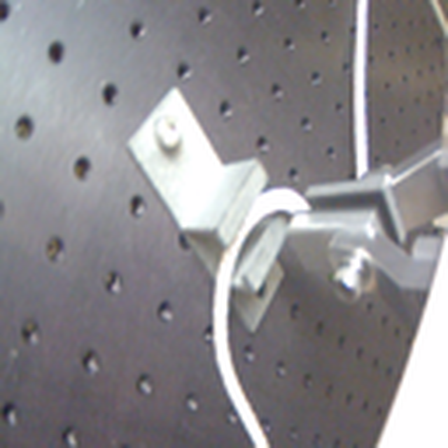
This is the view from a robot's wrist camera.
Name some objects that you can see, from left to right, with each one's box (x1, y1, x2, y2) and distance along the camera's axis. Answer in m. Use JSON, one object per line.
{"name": "white metal bracket", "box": [130, 91, 287, 332], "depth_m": 0.150}
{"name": "silver bolt", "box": [154, 116, 182, 154], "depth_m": 0.142}

